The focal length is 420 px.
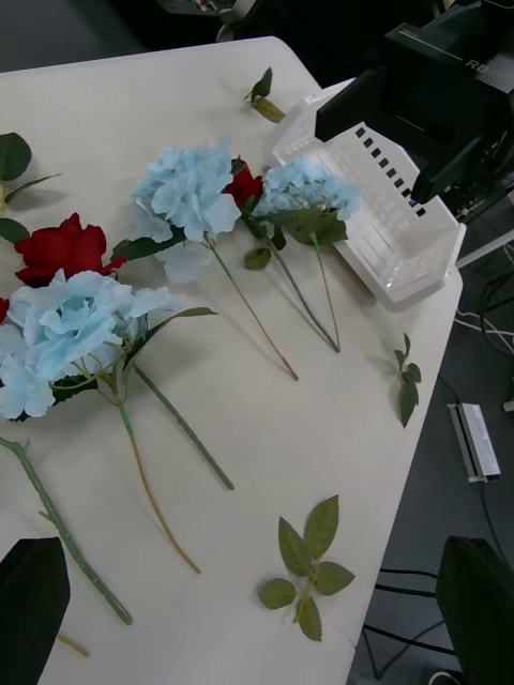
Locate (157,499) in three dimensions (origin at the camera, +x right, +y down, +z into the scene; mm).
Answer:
(-89, 145, 388)

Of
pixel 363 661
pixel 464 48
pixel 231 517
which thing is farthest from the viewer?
pixel 363 661

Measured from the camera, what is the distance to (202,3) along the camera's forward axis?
190.6 cm

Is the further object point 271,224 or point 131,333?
point 271,224

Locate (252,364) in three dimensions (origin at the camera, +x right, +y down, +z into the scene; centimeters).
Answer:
(-0.3, 2.7, 52.1)

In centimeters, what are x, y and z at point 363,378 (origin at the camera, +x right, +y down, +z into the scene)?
(16.7, 5.5, 64.4)

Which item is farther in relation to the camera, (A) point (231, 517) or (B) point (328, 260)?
(B) point (328, 260)

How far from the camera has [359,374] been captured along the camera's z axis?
0.642 meters

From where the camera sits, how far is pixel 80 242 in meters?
0.374

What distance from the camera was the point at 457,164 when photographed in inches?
10.36

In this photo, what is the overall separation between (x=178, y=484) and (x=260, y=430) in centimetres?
12.1

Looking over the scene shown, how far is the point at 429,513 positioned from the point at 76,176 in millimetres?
1916

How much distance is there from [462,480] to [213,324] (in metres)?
2.013

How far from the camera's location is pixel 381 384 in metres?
0.667

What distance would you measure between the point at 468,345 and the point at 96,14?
2.637m

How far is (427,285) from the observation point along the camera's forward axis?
68.1 cm

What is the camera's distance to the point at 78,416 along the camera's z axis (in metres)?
0.373

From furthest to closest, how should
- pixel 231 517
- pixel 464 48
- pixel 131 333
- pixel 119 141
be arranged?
pixel 119 141, pixel 231 517, pixel 131 333, pixel 464 48

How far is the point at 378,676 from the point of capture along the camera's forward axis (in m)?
1.419

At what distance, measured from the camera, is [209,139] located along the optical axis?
0.642 metres

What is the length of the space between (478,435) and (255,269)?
2001mm

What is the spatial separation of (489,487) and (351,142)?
6.783 feet

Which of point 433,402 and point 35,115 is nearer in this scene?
point 35,115
